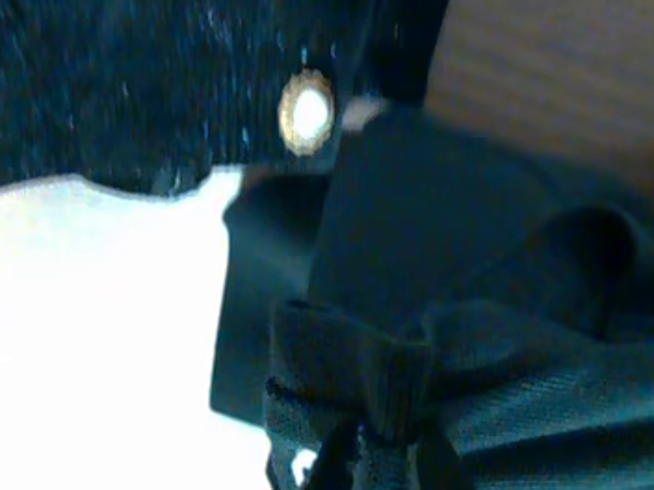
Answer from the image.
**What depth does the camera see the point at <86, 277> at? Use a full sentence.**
From the look of it, the point at <86, 277> is 0.280 meters from the camera.

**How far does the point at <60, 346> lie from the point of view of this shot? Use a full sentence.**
The z-distance from the camera to the point at <60, 346> is 0.292 meters.

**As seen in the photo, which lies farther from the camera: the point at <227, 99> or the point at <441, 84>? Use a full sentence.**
For the point at <227, 99> versus the point at <441, 84>, the deeper object is the point at <441, 84>.

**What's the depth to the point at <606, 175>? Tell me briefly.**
The point at <606, 175> is at a depth of 0.256 meters.

